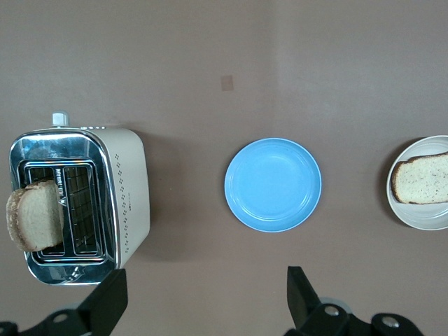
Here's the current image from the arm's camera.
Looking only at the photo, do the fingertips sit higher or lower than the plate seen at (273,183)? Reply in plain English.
The fingertips are lower in the photo.
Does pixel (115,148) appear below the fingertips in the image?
No.
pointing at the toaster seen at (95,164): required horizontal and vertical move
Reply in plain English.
You'd go 0.181 meters to the left and 0.052 meters up.
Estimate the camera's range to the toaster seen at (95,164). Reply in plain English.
The toaster seen at (95,164) sits about 0.394 meters away.
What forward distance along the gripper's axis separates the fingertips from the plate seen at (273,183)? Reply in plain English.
0.408 meters more.
